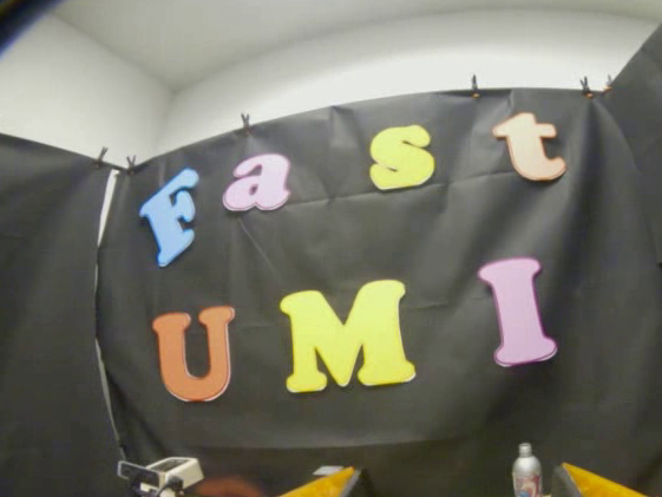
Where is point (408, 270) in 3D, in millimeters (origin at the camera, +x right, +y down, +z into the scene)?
(196, 64, 948)

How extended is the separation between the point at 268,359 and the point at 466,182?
29.76 inches

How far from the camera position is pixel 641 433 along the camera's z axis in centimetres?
58.7

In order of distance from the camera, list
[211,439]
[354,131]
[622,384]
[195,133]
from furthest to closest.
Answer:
[195,133] > [354,131] > [211,439] > [622,384]

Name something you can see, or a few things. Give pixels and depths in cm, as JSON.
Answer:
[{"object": "bottle", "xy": [528, 479], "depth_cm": 52.7}]

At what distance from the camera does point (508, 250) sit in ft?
2.89

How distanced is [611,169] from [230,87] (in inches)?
64.73

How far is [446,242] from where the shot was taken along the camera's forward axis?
3.071 ft

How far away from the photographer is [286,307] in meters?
1.03

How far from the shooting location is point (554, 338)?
30.46 inches

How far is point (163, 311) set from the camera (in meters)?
1.09

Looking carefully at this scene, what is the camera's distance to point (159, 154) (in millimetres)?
1439

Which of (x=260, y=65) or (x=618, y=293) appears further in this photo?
(x=260, y=65)

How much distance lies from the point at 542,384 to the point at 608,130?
89.3 cm

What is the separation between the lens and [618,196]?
82.0 centimetres

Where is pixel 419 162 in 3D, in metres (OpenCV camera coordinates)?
(0.232, -0.281, 1.036)

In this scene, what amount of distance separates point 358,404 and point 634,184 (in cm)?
102.9

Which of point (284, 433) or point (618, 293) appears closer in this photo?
point (618, 293)
